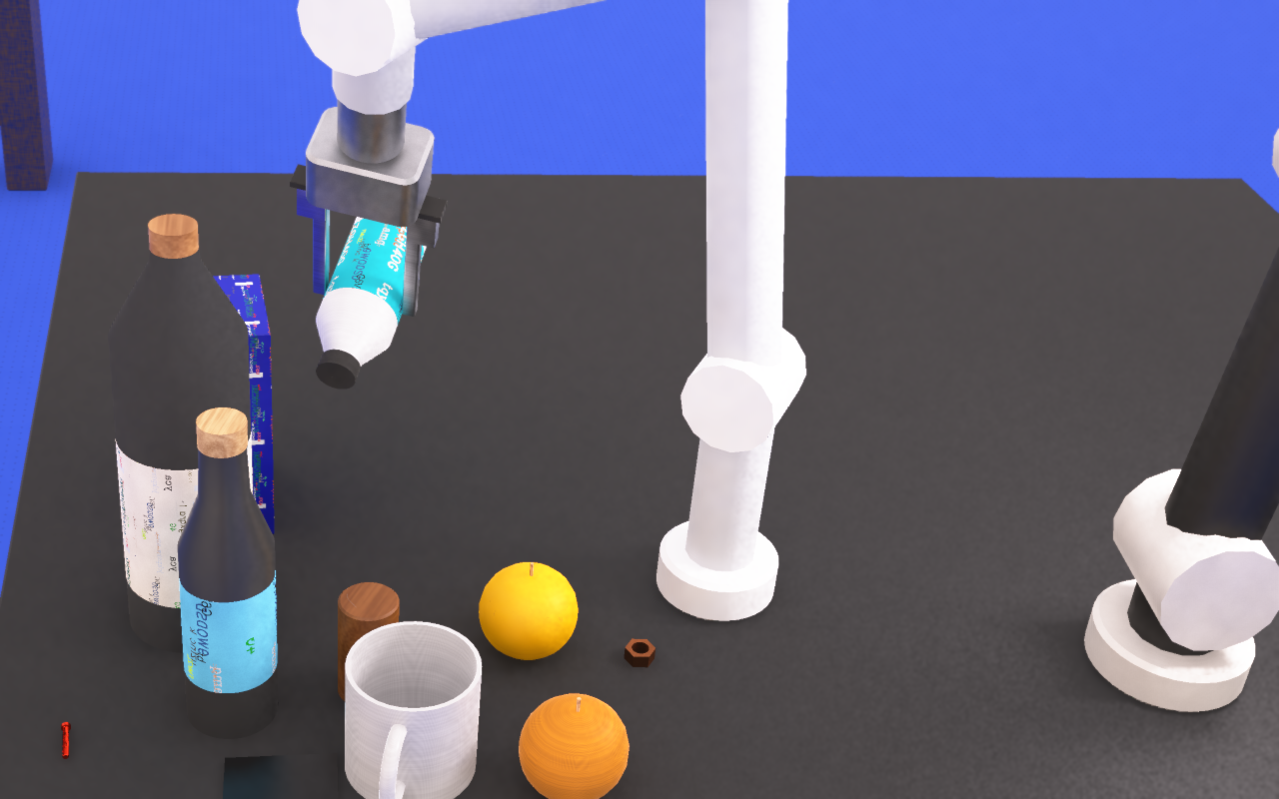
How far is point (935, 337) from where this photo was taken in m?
1.710

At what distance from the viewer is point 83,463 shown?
140.3 cm

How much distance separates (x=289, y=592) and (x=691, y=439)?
0.391 m

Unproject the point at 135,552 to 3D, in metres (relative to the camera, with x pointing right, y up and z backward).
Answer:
(-0.341, -0.104, -1.193)

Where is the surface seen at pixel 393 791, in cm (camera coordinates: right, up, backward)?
(-14.9, -23.7, -106.6)

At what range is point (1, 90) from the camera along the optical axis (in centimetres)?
357.7

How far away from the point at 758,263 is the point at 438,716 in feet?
1.190

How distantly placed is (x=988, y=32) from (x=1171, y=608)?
411.3 centimetres

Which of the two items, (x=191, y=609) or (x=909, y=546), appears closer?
(x=191, y=609)

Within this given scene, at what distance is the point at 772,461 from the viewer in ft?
4.918

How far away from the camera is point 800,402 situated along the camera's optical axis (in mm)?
1584

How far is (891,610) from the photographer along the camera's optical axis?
4.402 feet

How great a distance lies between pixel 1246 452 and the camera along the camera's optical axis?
1.185 metres

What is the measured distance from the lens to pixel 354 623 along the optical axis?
3.797 feet

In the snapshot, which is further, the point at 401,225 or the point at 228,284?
the point at 228,284

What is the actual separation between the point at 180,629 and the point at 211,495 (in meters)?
0.182

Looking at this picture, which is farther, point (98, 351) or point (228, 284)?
point (98, 351)

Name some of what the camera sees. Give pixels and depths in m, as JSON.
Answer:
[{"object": "bottle", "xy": [227, 589], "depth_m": 1.094}, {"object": "mug", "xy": [412, 736], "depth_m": 1.088}]
